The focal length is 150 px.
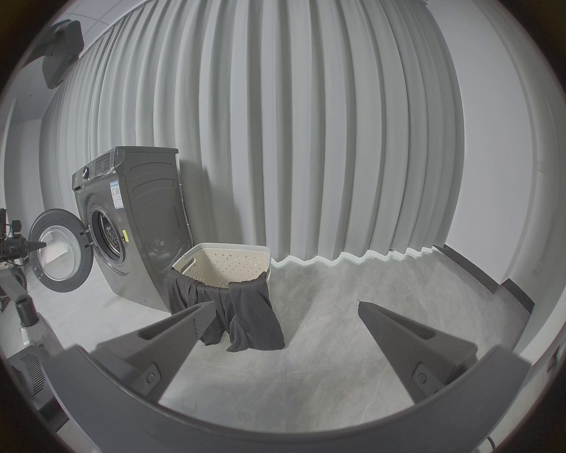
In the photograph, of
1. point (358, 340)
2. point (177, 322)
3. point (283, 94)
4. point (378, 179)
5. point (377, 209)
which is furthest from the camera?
point (377, 209)

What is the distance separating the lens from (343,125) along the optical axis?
77.5cm

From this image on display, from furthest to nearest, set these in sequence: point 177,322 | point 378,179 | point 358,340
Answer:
point 378,179, point 358,340, point 177,322

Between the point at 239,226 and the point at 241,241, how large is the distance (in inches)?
4.99

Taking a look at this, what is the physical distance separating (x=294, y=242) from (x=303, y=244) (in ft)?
0.229

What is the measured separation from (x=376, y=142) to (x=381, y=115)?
186mm

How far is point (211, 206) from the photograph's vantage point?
974mm

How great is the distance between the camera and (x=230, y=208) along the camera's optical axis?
1.039 metres

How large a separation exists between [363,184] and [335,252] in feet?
1.737

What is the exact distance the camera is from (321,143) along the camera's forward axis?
0.853 m

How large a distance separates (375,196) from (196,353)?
1.330m

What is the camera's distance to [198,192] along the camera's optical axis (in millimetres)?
972

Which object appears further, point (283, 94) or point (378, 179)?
point (378, 179)

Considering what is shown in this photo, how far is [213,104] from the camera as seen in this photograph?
73.6 cm

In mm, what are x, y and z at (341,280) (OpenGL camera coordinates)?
(383, -360, -952)

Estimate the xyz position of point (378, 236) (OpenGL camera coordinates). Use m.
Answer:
(0.744, -0.080, -1.091)

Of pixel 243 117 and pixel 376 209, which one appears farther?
pixel 376 209

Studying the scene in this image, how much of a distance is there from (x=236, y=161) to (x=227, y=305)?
830 millimetres

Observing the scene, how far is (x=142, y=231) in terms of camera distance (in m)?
0.521

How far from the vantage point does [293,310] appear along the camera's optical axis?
0.743m

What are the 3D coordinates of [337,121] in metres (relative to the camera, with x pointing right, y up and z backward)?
(0.323, 0.627, -0.785)

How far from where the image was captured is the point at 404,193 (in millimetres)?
948

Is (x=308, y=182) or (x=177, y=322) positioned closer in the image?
(x=177, y=322)
